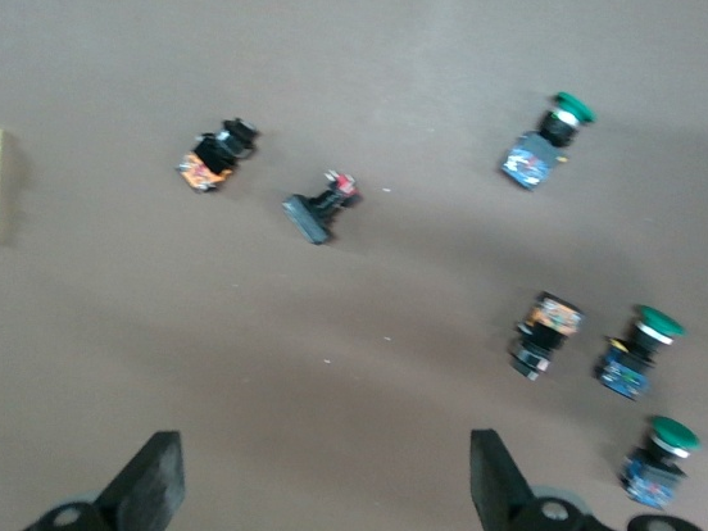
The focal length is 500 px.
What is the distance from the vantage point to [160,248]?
1.684 feet

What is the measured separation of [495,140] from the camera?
435mm

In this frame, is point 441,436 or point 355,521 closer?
point 441,436

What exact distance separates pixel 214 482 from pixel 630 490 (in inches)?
17.14

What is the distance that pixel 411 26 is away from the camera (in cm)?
42.7

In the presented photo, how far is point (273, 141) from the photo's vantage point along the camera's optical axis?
0.469 meters

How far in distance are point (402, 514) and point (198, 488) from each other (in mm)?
237

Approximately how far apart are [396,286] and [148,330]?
0.904ft

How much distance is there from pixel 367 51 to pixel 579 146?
7.96 inches

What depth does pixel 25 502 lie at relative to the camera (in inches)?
24.59

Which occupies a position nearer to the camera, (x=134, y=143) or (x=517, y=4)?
(x=517, y=4)

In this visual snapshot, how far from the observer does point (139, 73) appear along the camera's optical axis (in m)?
0.476

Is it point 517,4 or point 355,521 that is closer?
point 517,4

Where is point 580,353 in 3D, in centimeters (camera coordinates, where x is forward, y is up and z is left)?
(46.3, -8.3, -21.3)

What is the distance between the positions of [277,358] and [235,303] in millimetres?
72

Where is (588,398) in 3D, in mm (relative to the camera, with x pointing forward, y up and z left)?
(471, -127, -224)

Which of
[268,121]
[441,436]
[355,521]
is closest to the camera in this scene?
[268,121]

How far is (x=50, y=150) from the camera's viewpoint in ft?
1.673

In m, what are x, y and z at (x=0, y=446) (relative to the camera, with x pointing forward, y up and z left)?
(0.611, -0.225, 0.437)

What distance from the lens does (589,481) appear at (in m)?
0.489

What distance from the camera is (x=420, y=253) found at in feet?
1.537

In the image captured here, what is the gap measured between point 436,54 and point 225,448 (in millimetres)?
462

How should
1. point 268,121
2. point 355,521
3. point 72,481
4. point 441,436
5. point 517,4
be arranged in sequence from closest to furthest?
point 517,4
point 268,121
point 441,436
point 355,521
point 72,481
